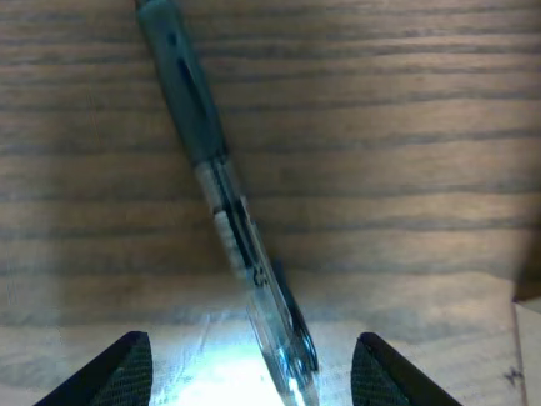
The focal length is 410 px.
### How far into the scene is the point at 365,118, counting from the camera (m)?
0.12 metres

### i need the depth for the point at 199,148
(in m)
0.11 metres

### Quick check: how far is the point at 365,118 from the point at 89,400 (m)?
0.10 metres

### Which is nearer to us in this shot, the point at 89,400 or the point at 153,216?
the point at 89,400

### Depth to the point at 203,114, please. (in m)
0.11 metres

